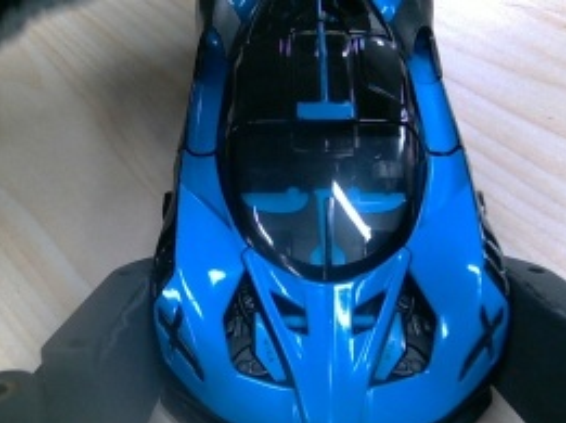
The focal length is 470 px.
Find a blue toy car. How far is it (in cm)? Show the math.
Location: (330, 285)
Edges: (161, 238), (493, 238)
Size in pixels = 493 - 161 = 332 px
Real size: about 5.6 cm
Depth = focal length * real size / size in pixels = 470 * 5.6 / 332 = 7.9 cm
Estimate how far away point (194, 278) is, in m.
0.075
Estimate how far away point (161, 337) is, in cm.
7.5
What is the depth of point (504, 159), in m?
0.133
